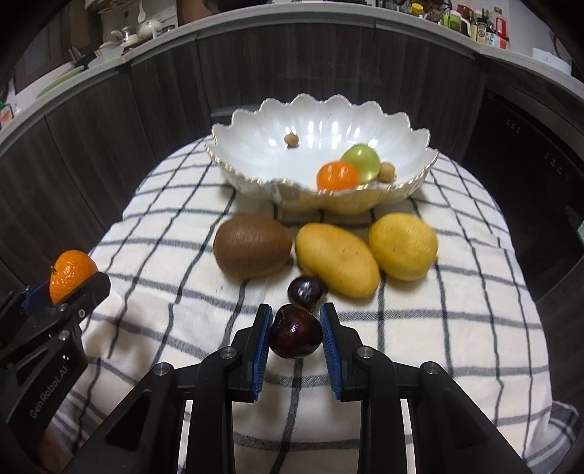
Suppose the image is a map with north at the top. Is the mango north of the green fruit at column 361, row 162?
A: yes B: no
Answer: B
In a left-to-right mirrored copy of this picture, which half holds the lemon: left or right?
A: left B: right
Answer: A
Leave the rightmost of the two items and take the other. Which one gets taken, the lemon or the kiwi?
A: the lemon B: the kiwi
Answer: B
Turn the image a quarter turn counterclockwise. Which of the mango or the small tangerine at column 336, row 176 would then be further left?
A: the small tangerine B: the mango
Answer: A
After mirroring the image left-to-right, would the kiwi sit to the left or right of the green fruit at column 361, row 162?
A: left B: right
Answer: B
To bring the camera into contact with one of the mango or the dark cherry at column 295, row 336, which needs less travel?
A: the dark cherry B: the mango
Answer: A
